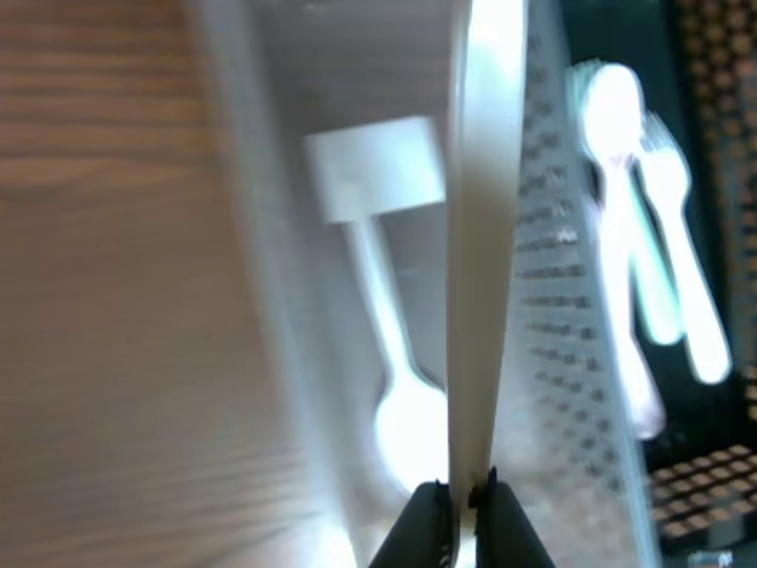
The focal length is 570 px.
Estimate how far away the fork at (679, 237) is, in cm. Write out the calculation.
True size ≈ 15.8 cm
Endpoints: (651, 113), (713, 382)
Size in pixels = √((713 − 651)² + (382 − 113)²) = 276 px
Depth = focal length × true size ÷ size in pixels = 570 × 15.8 ÷ 276 = 32.6 cm
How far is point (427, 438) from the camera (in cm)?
29.9
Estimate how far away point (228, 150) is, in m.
0.28
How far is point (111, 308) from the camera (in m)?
0.27
